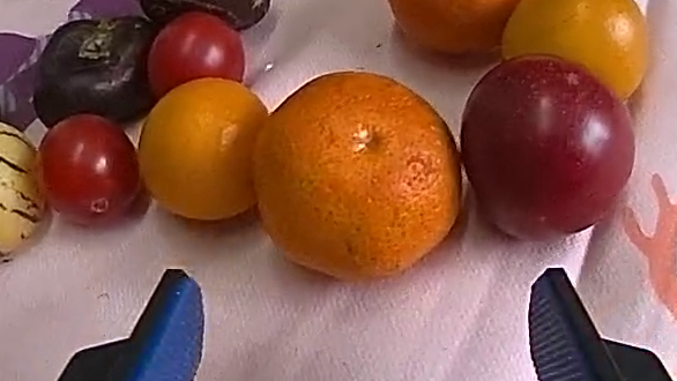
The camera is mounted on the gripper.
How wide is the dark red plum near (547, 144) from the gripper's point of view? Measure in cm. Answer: about 3.8 cm
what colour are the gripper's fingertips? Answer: they're blue and black.
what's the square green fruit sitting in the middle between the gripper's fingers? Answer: it's round and orange, not square or green
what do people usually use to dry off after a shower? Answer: a towel
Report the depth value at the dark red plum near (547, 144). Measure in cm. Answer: about 14.4 cm
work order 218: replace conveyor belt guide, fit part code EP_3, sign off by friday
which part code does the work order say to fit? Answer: the work order says to fit part code EP_3.
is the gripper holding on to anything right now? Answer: no, its jaws are open and empty.
